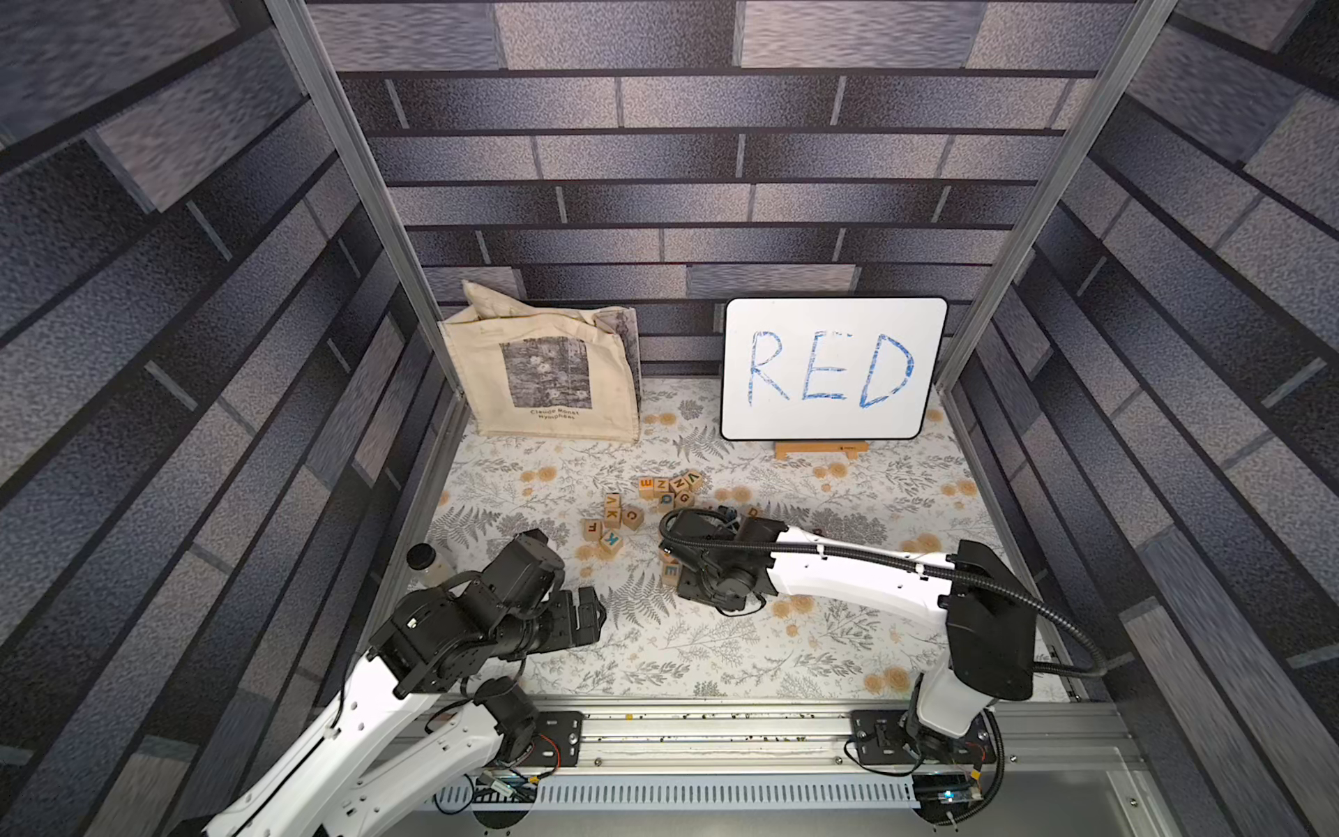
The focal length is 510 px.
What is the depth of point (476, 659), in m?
0.468
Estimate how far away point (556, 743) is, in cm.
74.7
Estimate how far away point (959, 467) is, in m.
1.075
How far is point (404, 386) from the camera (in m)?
1.037
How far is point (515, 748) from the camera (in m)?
0.655
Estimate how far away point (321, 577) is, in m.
0.793
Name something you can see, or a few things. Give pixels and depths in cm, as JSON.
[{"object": "wooden whiteboard stand", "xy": [782, 449], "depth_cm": 106.8}, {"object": "beige canvas tote bag", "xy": [521, 367], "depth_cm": 100.8}, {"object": "whiteboard with RED", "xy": [840, 367], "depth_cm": 98.4}]
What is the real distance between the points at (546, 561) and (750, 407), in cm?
60.1
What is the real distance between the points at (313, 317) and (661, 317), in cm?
64.6
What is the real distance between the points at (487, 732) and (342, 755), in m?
0.242
